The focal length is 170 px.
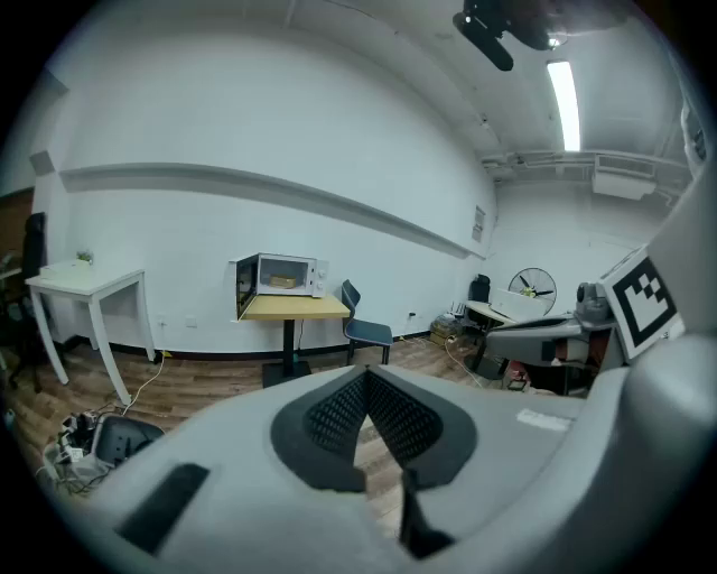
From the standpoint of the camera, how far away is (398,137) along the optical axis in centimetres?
134.4

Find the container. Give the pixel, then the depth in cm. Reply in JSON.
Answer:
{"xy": [282, 280], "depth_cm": 101.5}

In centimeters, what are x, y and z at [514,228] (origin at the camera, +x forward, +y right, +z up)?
(238.9, 281.3, 106.3)

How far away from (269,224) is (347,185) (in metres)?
0.69

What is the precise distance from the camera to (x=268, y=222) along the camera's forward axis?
116.8 cm

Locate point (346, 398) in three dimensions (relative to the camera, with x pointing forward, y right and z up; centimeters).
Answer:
(8.3, -0.8, -6.2)

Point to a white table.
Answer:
(84, 280)

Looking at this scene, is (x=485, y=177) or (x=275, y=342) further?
(x=485, y=177)

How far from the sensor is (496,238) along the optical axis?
8.802ft

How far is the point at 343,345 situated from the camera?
5.739 ft

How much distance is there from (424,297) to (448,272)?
62.2 centimetres

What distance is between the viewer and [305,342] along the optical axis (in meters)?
1.52

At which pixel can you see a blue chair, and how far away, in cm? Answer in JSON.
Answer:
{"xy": [364, 326], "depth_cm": 151.0}

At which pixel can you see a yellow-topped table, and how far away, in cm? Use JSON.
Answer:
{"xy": [295, 307], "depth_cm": 87.5}

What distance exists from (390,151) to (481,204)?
2.00m

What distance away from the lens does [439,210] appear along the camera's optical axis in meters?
1.84

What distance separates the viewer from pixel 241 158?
2.713 feet

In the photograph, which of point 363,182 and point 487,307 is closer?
point 363,182

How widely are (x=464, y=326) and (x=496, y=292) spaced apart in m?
1.41

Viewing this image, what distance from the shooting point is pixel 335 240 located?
1468 mm

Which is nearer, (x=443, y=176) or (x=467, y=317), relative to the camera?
(x=443, y=176)
